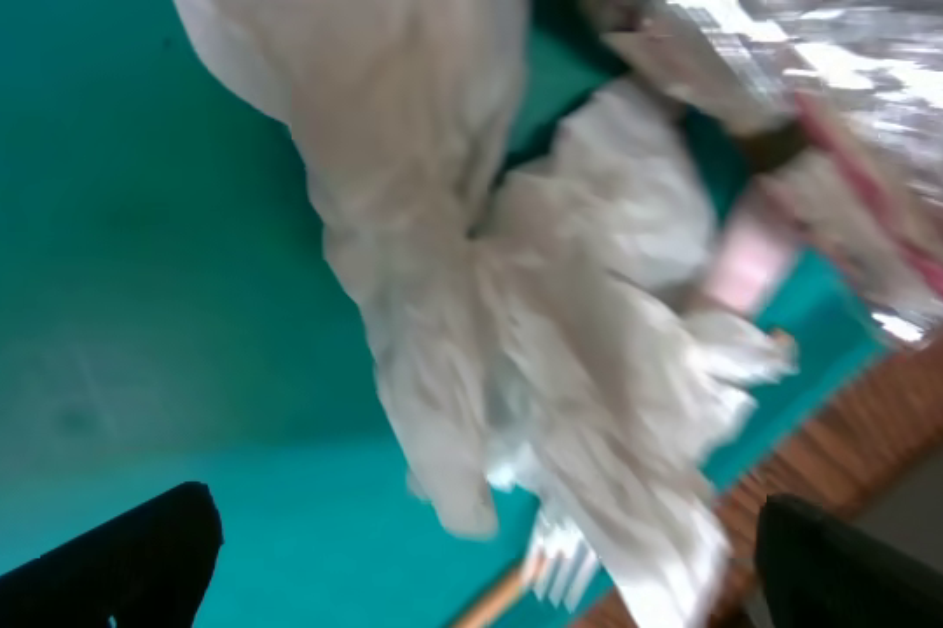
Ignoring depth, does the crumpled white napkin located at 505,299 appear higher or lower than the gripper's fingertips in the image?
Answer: higher
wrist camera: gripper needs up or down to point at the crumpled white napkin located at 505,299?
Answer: up
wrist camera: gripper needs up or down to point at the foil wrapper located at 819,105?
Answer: up
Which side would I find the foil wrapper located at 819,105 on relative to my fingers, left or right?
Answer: right
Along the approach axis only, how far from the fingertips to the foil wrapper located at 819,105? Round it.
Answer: 1in
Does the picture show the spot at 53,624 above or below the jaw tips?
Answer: below
